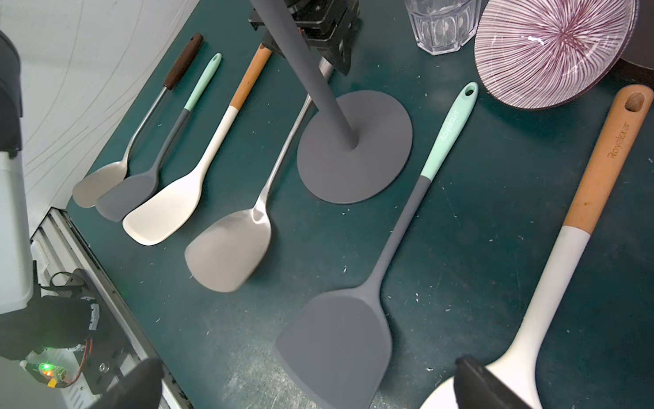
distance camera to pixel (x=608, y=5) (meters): 0.262
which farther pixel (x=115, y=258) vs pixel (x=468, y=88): pixel (x=115, y=258)
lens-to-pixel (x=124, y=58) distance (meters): 0.579
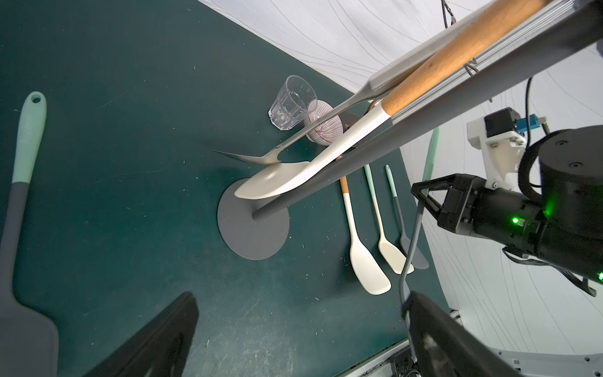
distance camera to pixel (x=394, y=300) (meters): 0.555
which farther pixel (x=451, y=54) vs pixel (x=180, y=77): pixel (x=180, y=77)
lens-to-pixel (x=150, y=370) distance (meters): 0.072
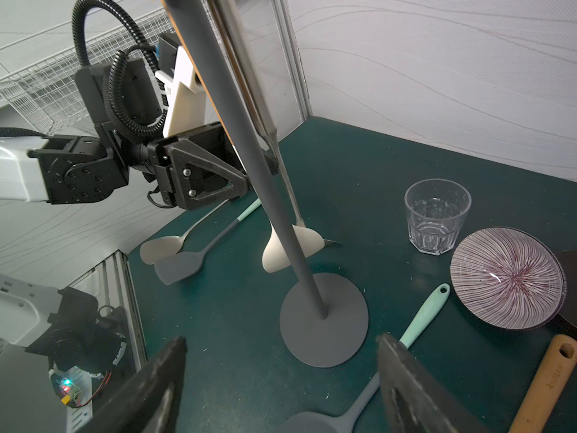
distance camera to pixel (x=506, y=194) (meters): 0.458
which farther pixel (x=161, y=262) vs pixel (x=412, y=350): pixel (x=161, y=262)
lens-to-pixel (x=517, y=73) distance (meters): 0.426
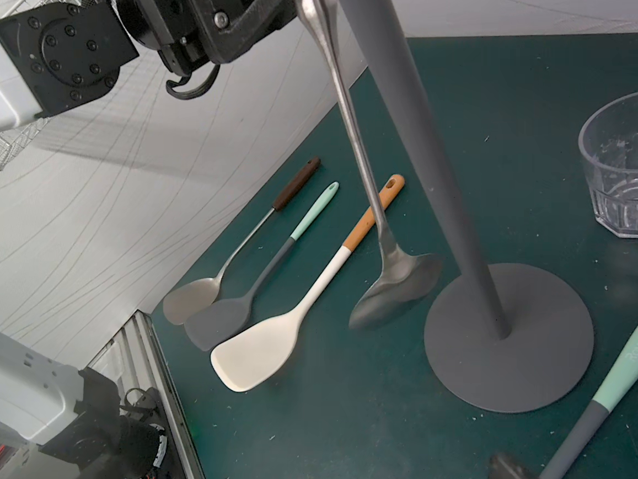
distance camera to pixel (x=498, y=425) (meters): 0.314
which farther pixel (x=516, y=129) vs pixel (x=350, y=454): pixel (x=516, y=129)
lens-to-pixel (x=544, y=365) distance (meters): 0.323
